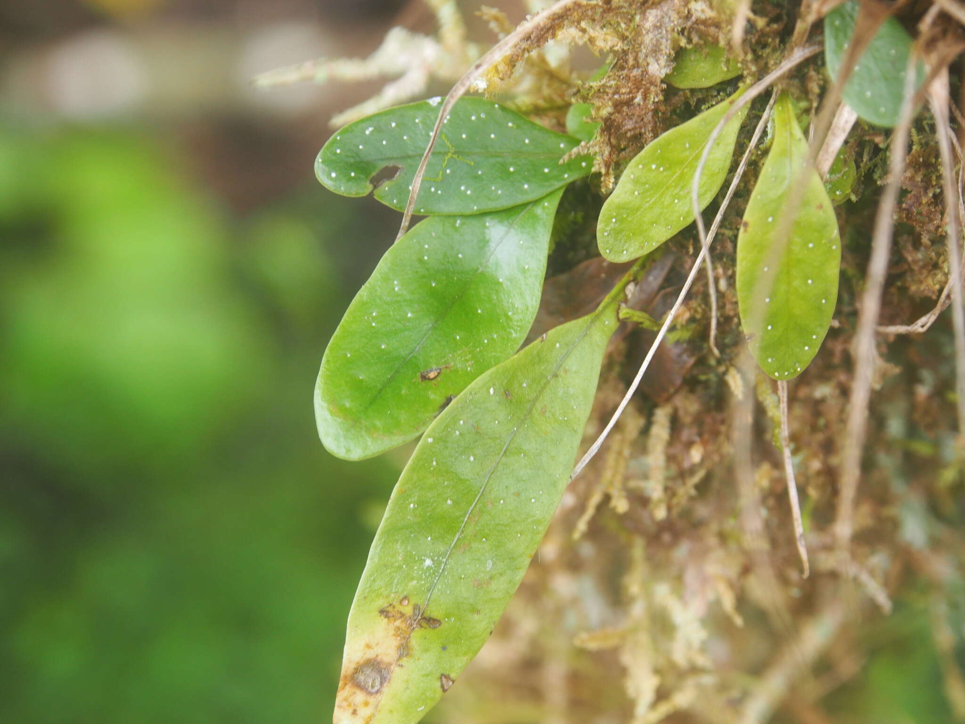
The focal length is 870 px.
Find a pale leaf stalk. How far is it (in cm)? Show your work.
Location: (685, 287)
Endpoints: (572, 478), (775, 95)
Size in pixels = sqrt((775 - 572)^2 + (478 - 95)^2) = 433 px
Real size: about 6.3 cm
Depth = focal length * real size / size in pixels = 870 * 6.3 / 433 = 12.7 cm
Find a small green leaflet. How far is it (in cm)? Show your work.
Location: (799, 262)
Endpoints: (786, 377), (789, 97)
Size in pixels = sqrt((789 - 786)^2 + (377 - 97)^2) = 280 px
Real size: about 3.8 cm
Depth = focal length * real size / size in pixels = 870 * 3.8 / 280 = 11.8 cm
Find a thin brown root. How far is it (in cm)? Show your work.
Location: (870, 318)
Endpoints: (838, 550), (912, 52)
Size in pixels = sqrt((912 - 838)^2 + (550 - 52)^2) = 503 px
Real size: about 5.9 cm
Depth = focal length * real size / size in pixels = 870 * 5.9 / 503 = 10.2 cm
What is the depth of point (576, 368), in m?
0.130
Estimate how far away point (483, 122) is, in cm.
13.2
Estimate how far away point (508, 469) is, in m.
0.123
